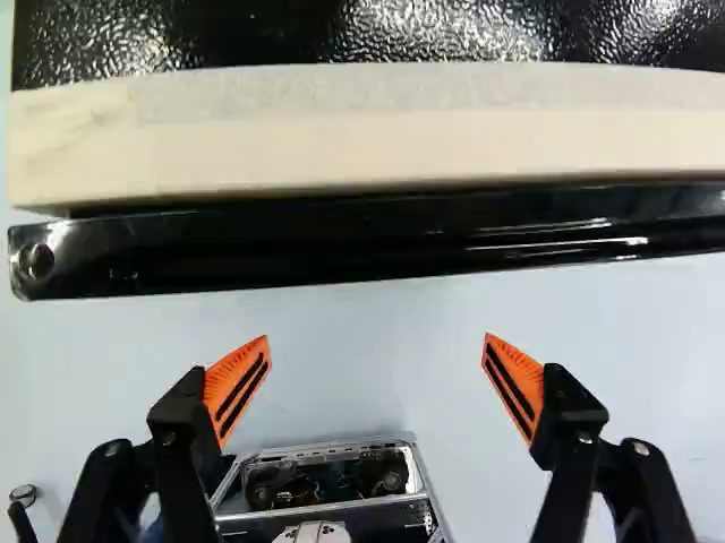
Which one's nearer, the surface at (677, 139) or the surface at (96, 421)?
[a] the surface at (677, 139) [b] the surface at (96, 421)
a
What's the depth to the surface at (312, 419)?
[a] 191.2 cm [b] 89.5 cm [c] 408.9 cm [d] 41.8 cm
b
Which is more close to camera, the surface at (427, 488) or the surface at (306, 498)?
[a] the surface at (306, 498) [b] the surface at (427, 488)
b
